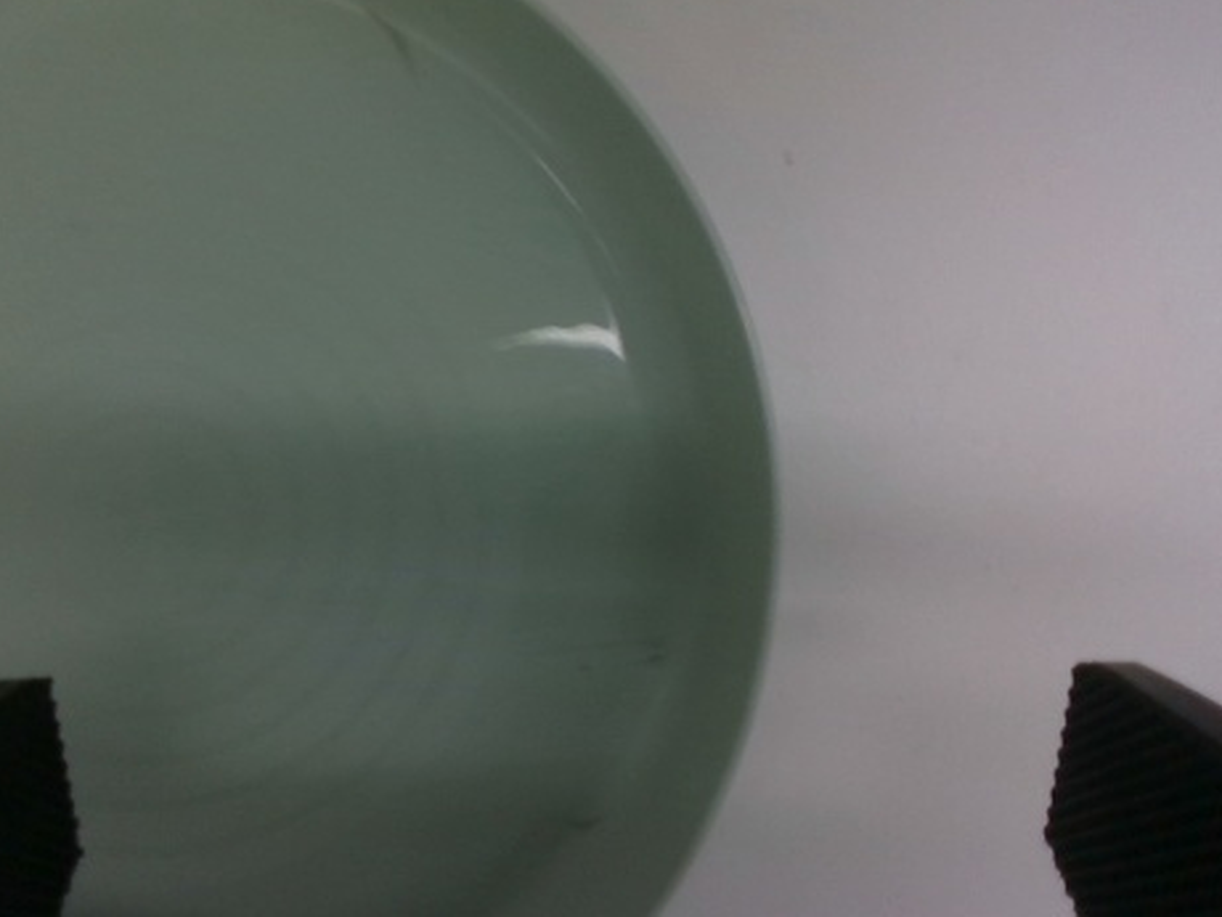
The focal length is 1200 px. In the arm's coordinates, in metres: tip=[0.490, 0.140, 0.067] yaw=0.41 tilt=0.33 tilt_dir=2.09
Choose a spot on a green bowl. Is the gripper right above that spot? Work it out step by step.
Green bowl: pixel (216, 396)
Where the gripper would land: (579, 632)
Offset right in the image ≈ -0.058 m
Offset up in the image ≈ 0.036 m
Image right, in the arm's axes = (cos(yaw), sin(yaw)) = (cos(0.41), sin(0.41)) = (0.917, 0.399)
Image up, in the arm's axes = (-sin(yaw), cos(yaw)) = (-0.399, 0.917)
Move = offset right * image right + offset up * image up = -0.058 * (0.917, 0.399) + 0.036 * (-0.399, 0.917) = (-0.068, 0.010) m
Goal = tip + move = (0.490, 0.140) + (-0.068, 0.010) = (0.422, 0.150) m
Distance to move = sqrt((-0.068)^2 + 0.010^2) = 0.069 m
Lined up (within 0.02 m)? 0.069 >= 0.02, so no
